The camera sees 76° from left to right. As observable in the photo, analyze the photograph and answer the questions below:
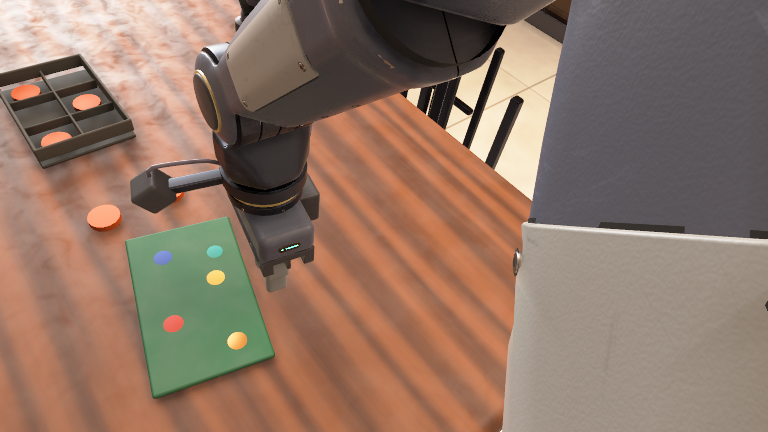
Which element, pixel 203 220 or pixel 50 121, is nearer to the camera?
pixel 203 220

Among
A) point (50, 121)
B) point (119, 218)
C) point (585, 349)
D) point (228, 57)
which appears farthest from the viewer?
point (50, 121)

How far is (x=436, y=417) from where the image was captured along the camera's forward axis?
504mm

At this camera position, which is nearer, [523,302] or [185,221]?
[523,302]

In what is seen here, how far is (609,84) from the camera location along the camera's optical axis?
2.39 inches

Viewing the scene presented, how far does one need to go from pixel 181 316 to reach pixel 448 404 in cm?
29.6

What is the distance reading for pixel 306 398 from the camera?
1.634 ft

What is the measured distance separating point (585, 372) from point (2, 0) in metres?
1.126

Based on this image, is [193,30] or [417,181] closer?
[417,181]

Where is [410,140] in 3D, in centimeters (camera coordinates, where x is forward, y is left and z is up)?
(77.5, -4.1, 11.8)

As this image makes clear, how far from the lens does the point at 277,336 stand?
1.758 ft

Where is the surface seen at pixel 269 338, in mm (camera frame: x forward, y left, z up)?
(528, 122, -130)

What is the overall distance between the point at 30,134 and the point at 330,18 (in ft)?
2.190

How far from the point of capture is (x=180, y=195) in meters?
0.633

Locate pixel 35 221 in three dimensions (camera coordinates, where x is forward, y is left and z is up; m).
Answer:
(0.586, 0.411, -0.006)

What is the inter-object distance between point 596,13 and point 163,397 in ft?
1.709

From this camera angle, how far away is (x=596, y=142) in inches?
2.45

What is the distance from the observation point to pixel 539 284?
0.069 metres

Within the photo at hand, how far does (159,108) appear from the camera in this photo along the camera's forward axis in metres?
0.742

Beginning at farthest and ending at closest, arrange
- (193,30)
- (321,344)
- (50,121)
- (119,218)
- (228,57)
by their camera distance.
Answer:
(193,30) > (50,121) > (119,218) > (321,344) > (228,57)

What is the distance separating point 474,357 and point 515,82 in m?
2.073

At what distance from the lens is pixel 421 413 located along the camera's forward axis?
50.4cm

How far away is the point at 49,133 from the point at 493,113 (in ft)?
6.000
